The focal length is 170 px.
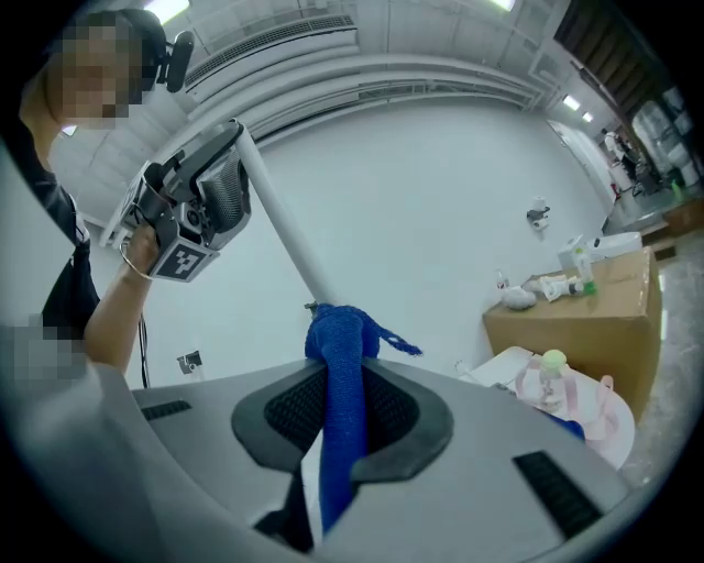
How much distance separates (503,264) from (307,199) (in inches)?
54.80

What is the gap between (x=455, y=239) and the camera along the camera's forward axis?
923 millimetres

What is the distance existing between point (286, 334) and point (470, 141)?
2172 millimetres

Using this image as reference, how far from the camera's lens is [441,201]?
3.196ft

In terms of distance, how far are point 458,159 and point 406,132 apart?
1.619 ft

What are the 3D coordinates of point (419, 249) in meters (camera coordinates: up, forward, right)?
(0.163, 0.932, 0.415)

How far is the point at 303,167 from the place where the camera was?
3.662ft

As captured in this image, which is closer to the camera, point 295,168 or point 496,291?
point 496,291

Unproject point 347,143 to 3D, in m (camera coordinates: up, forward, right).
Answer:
(1.074, 1.129, -0.019)

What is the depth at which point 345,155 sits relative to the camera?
110.4 centimetres

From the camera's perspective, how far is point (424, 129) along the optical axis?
111.3 cm

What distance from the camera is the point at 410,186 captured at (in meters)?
1.01

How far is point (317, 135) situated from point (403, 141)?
2.393 ft

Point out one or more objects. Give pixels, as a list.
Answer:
- handle [276, 209]
- blue cloth [334, 348]

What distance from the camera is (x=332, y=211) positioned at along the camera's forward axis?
102.4cm

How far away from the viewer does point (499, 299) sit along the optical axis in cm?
82.7

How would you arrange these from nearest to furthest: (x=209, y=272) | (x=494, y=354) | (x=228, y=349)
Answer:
(x=494, y=354), (x=228, y=349), (x=209, y=272)
